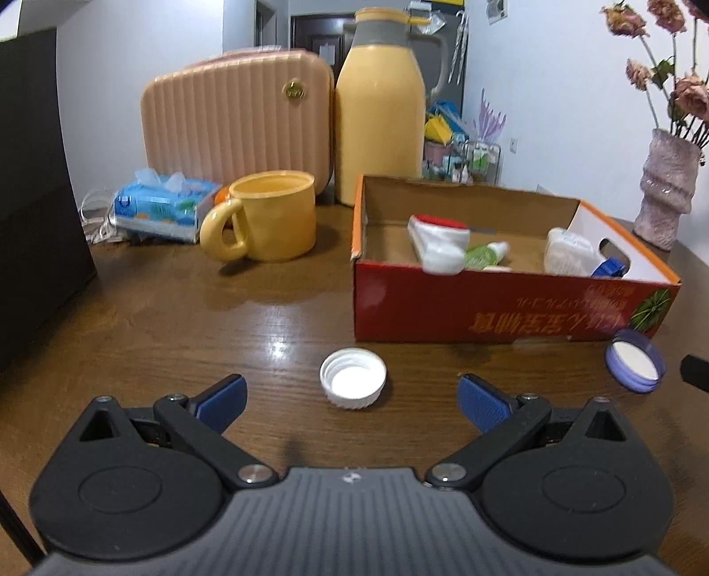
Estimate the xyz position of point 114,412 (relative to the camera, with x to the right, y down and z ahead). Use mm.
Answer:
(-69, 34, 74)

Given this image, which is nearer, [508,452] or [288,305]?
[508,452]

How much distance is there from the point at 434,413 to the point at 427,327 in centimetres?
6.6

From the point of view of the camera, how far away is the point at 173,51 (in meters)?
1.854

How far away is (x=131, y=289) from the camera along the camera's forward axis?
0.305 meters

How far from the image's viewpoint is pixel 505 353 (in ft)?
0.786

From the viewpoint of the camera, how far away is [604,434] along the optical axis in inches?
2.88

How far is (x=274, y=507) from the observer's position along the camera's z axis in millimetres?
49

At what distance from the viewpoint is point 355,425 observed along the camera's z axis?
190mm

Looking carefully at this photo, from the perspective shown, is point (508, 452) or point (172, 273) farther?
point (172, 273)

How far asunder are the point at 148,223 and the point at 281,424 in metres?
0.335

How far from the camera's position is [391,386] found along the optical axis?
0.709 ft

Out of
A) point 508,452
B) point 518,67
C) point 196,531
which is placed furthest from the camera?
point 518,67

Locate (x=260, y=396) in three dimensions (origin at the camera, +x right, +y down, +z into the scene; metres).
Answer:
(-0.061, 0.067, 0.206)

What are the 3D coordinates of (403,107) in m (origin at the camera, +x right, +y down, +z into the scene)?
(0.072, -0.266, 0.412)

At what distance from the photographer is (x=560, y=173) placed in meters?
1.174

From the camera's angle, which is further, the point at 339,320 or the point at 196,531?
the point at 339,320

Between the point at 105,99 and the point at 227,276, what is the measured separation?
326.4 centimetres

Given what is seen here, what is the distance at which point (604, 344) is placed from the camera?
0.241m

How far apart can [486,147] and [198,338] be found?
2.045 meters

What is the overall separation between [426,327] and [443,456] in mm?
96

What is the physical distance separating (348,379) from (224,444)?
0.138 m

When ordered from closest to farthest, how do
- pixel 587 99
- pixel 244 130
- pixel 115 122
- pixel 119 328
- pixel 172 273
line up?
1. pixel 119 328
2. pixel 172 273
3. pixel 244 130
4. pixel 587 99
5. pixel 115 122
